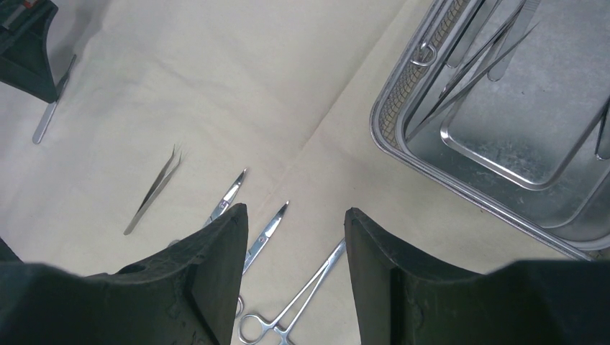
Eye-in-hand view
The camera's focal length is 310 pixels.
[request] For this frame, decide whether the end effector is aligned with the beige cloth at (240, 79) to within 4.7 cm.
A) No B) Yes
[reply] A
[request] Teleop check — nudging the hand 46 cm forward, would it still be short of the beige cloth at (240, 79)?
A) No B) Yes
[reply] A
